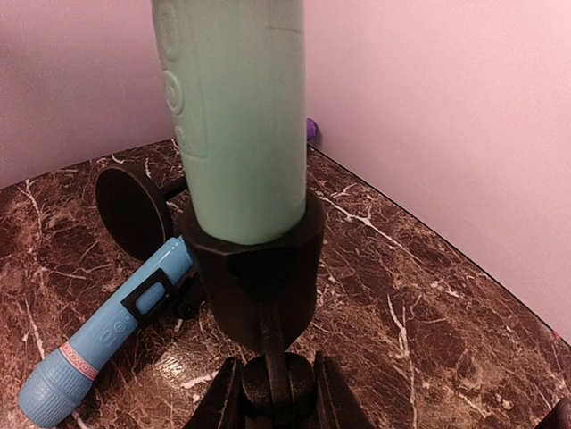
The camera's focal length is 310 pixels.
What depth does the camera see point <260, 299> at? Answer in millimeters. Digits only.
86

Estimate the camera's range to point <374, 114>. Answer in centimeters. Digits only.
49.2

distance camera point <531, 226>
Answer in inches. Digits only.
12.9

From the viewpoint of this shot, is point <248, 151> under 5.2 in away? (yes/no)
yes

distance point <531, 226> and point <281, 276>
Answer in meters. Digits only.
0.433

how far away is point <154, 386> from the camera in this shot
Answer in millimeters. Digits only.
212

